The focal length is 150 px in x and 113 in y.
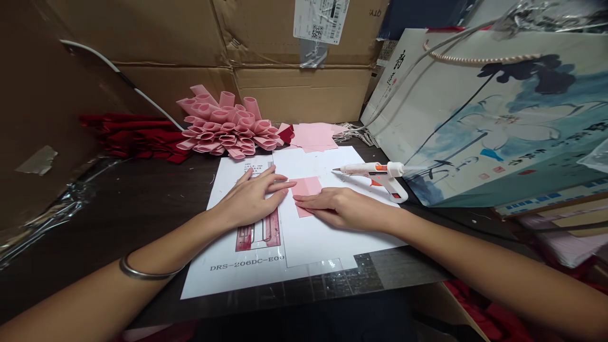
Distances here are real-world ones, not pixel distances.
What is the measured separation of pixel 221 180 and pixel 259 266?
204 millimetres

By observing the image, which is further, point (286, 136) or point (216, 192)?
point (286, 136)

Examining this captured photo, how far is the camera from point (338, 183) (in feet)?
1.009

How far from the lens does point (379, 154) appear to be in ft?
1.259

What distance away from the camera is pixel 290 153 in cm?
36.3

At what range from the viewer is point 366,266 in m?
0.202

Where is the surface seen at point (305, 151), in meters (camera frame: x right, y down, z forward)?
(0.005, -0.065, 0.371)

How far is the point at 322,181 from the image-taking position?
31.0 centimetres

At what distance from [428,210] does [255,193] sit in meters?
0.302

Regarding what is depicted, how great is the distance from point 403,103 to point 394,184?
238 mm

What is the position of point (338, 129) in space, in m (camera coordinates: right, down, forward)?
(0.095, -0.154, 0.417)

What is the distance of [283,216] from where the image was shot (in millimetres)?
248

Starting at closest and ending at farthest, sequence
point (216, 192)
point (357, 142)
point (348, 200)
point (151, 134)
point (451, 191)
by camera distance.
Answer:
point (348, 200) < point (451, 191) < point (216, 192) < point (151, 134) < point (357, 142)

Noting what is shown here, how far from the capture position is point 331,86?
0.392 metres

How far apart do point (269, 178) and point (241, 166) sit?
0.382 feet

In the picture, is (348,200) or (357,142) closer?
(348,200)

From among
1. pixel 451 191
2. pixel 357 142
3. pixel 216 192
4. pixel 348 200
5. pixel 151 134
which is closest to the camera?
pixel 348 200

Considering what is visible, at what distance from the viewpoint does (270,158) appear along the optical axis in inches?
13.90

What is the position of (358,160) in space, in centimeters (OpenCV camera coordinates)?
(13.0, -3.6, 36.2)

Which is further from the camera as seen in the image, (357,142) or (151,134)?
(357,142)

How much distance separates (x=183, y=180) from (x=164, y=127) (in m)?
0.194

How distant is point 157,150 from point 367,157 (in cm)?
48.1

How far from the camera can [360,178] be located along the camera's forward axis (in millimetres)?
322
